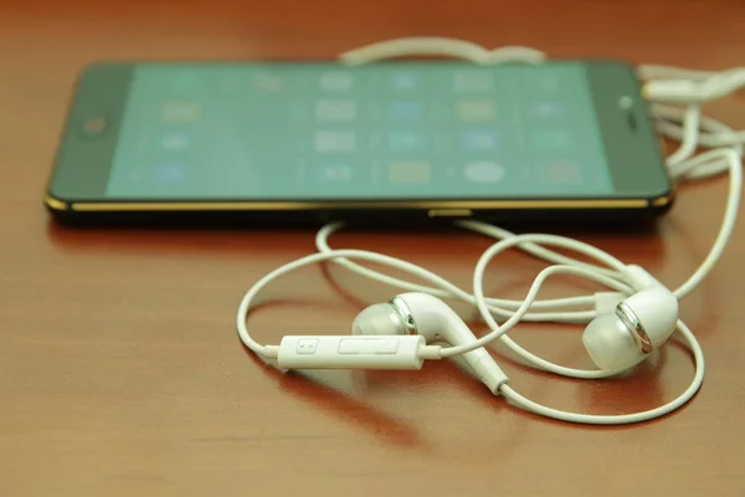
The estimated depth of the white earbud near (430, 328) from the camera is 28 cm.
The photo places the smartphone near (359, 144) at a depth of 32 cm.
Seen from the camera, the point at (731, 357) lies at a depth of 28 cm.
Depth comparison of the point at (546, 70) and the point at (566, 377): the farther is the point at (546, 70).
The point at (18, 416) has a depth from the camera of 27 cm.
